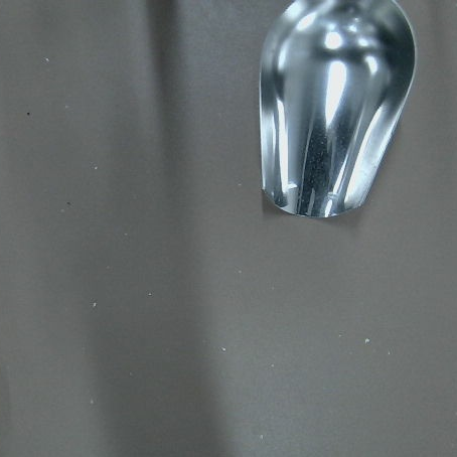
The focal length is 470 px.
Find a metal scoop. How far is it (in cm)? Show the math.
Location: (338, 57)
Edges: (261, 108), (401, 108)
Apparent span = 401 - 261 = 140 px
Physical span: about 8.9 cm
Distance from the camera = focal length * physical span / apparent span = 470 * 8.9 / 140 = 29.9 cm
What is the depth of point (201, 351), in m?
0.342
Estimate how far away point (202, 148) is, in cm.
34.1
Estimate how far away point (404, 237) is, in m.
0.326
